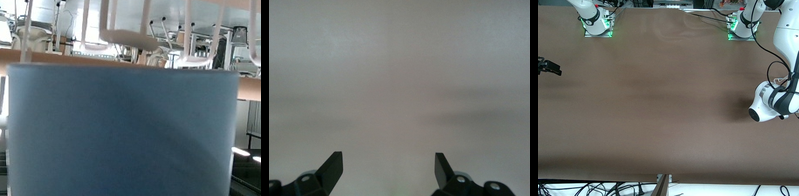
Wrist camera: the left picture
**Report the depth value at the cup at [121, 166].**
8.9 cm or so.

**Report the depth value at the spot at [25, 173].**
9.6 cm or so.

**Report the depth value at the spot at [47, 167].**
9.2 cm or so.

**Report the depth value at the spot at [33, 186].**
9.5 cm or so.

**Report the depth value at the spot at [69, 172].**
9.0 cm or so.

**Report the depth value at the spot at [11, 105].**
9.8 cm or so.

